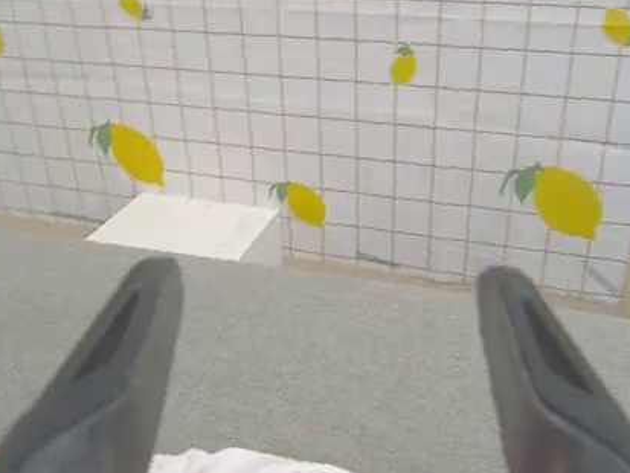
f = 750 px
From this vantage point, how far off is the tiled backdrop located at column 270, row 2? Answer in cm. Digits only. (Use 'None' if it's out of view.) 89.8
